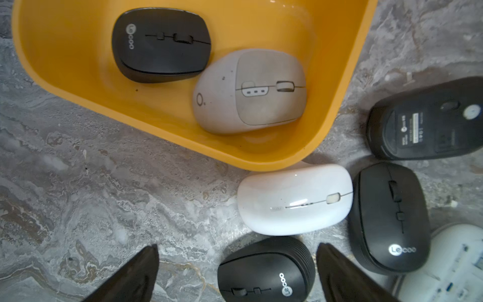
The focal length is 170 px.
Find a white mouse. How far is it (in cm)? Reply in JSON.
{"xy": [299, 200], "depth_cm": 15.3}
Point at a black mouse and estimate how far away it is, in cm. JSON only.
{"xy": [390, 231], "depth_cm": 14.7}
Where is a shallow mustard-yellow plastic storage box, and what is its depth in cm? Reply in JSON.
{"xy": [63, 30], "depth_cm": 14.6}
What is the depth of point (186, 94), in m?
0.178
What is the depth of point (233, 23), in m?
0.170
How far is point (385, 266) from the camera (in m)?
0.147
